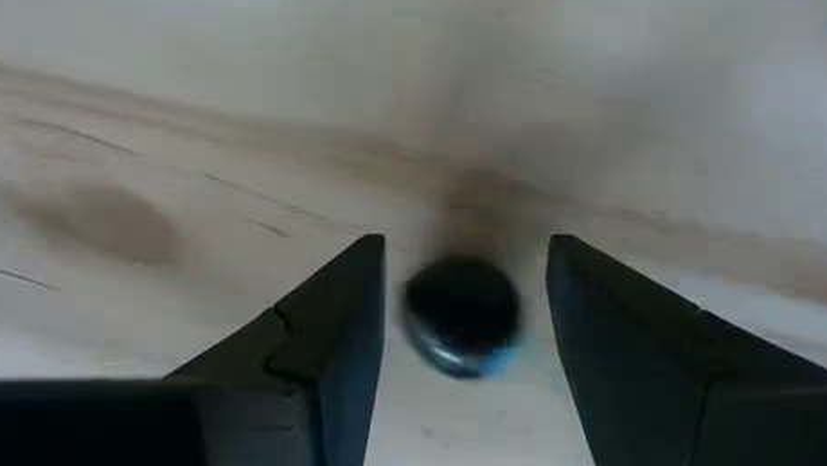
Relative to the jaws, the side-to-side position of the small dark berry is 0.3 cm to the left.
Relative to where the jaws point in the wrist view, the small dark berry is 1.2 cm down.
